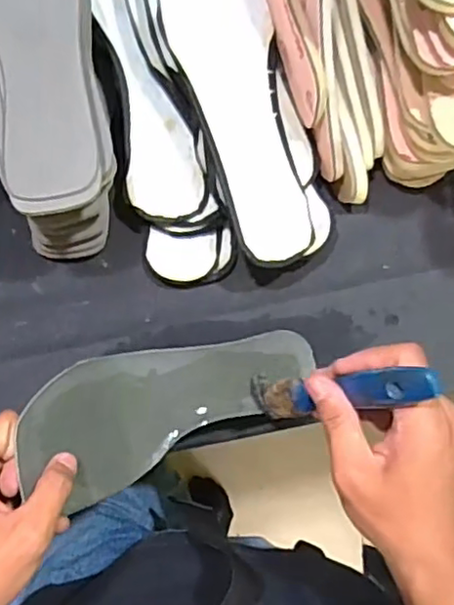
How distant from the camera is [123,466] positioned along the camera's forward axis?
1.368 ft

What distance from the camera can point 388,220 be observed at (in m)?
0.53

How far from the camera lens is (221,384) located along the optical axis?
1.488 feet

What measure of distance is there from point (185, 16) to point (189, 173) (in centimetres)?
10.5

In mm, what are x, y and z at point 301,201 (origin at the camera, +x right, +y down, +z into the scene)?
(54, -73, 490)

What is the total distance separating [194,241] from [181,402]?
13.4 centimetres

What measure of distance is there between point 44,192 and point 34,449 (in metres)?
0.16

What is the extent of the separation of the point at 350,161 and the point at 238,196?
0.289ft

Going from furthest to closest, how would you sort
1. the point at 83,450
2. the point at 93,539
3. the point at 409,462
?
the point at 93,539 > the point at 83,450 > the point at 409,462

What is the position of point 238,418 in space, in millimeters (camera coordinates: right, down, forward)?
(8, 84, 457)

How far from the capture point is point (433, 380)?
32.6 centimetres

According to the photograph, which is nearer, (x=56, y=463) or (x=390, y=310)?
(x=56, y=463)

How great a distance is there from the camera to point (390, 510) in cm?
34.9

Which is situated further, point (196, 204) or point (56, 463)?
point (196, 204)

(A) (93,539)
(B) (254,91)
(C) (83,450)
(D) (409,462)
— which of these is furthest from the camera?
(A) (93,539)

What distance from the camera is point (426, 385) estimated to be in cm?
32.8

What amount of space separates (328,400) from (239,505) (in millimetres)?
1008

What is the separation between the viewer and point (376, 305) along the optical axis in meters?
0.51

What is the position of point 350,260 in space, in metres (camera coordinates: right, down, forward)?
(0.099, -0.032, 0.525)

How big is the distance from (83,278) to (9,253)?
0.204 ft

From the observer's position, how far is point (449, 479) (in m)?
0.35

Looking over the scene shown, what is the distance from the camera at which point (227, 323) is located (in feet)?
1.68

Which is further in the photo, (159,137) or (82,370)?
(159,137)
